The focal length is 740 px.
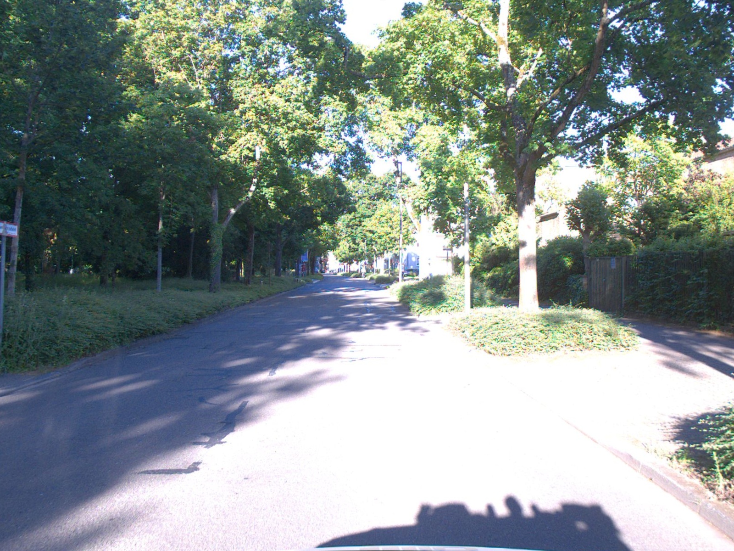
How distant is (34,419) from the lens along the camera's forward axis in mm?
8167

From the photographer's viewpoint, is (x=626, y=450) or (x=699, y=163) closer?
(x=626, y=450)

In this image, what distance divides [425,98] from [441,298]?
31.0 feet

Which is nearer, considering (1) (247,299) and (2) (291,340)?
(2) (291,340)

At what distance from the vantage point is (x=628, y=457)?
20.5ft

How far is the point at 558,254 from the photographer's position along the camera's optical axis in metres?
27.0

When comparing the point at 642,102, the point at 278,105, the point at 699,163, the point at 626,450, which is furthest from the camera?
the point at 278,105

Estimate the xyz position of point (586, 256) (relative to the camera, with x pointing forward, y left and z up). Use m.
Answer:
(25.31, -7.55, 0.61)

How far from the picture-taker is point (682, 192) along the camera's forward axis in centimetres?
2474

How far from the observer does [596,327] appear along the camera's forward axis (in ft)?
43.3

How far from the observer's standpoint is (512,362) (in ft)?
40.4

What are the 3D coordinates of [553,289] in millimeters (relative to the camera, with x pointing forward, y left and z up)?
(28543, -7228, -541)

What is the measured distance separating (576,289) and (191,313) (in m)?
13.0

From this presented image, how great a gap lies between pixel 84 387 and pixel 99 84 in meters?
8.27

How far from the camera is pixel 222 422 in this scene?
7.78 m

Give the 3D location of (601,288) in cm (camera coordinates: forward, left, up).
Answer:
(2376, -755, -38)

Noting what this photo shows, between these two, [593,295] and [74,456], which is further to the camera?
[593,295]

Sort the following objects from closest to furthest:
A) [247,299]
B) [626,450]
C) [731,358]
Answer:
[626,450] < [731,358] < [247,299]

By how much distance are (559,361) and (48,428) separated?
7790 mm

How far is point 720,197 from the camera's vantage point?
25.4 metres

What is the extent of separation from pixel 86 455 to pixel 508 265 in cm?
3009

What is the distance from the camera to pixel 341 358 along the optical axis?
1337cm

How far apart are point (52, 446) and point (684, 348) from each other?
1052cm
